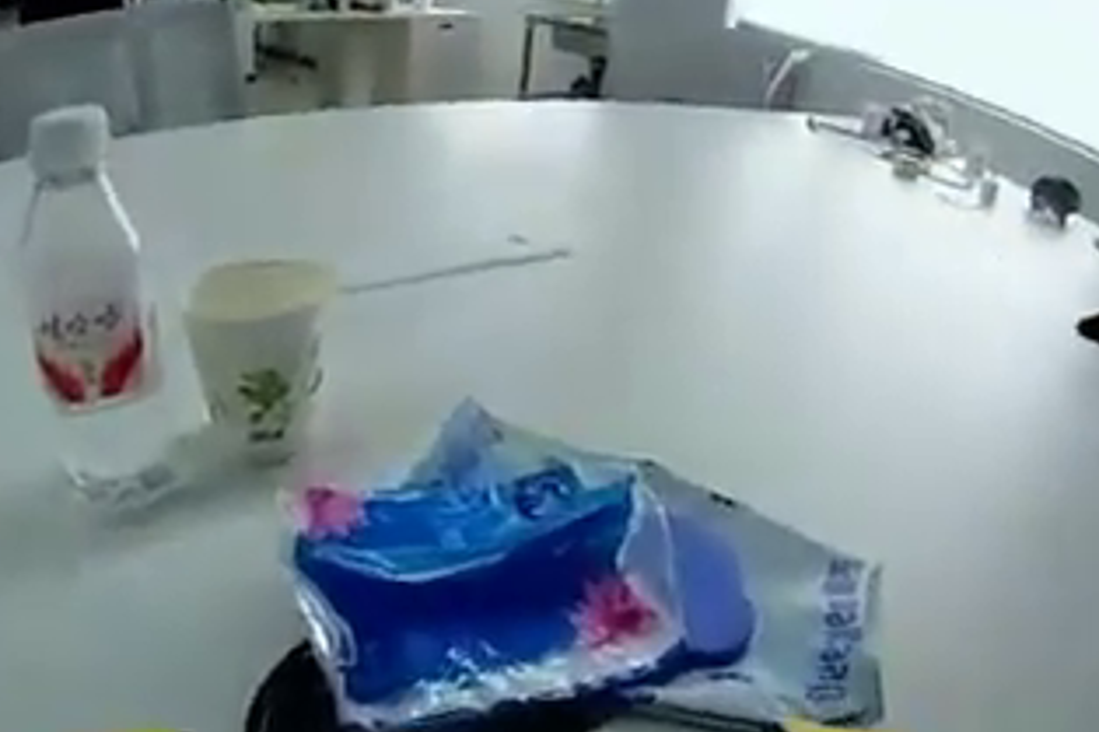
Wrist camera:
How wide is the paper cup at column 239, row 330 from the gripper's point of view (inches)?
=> 2.3 inches
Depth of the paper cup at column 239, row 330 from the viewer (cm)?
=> 30.2 centimetres
